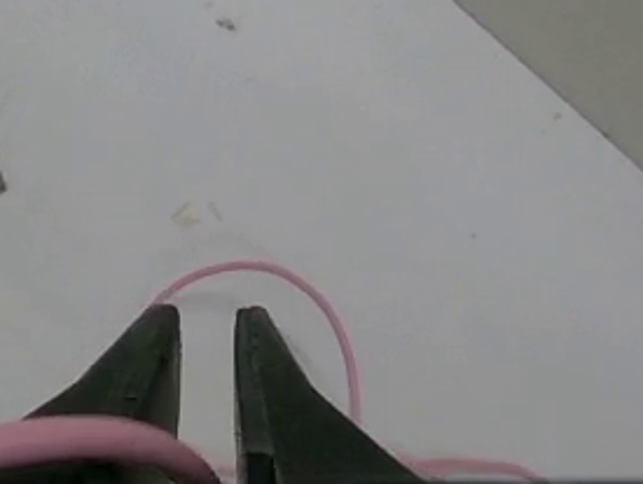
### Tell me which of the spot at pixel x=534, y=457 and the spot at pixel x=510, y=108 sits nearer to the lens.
spot at pixel x=534, y=457

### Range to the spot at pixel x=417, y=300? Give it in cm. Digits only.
50.9

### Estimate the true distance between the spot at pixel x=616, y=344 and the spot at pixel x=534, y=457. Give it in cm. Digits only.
10.0

